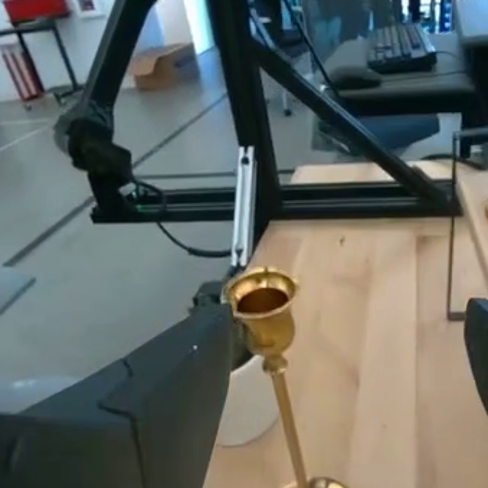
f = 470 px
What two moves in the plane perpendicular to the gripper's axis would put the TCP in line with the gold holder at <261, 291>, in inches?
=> Left by 1.2 in, down by 1.4 in.
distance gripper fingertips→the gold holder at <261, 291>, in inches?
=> Roughly 3.7 in.
